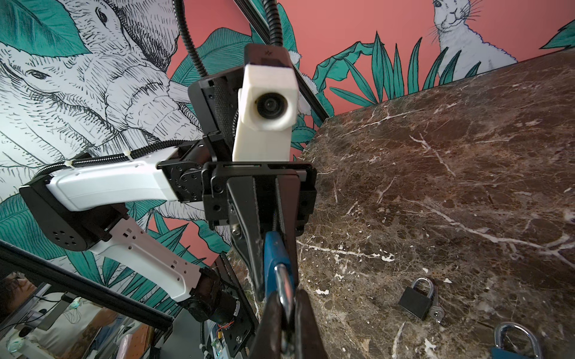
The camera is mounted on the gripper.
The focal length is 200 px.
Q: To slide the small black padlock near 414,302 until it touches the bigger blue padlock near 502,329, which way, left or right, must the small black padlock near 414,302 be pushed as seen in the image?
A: Right.
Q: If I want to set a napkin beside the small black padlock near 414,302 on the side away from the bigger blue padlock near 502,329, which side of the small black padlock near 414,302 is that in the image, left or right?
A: Left.
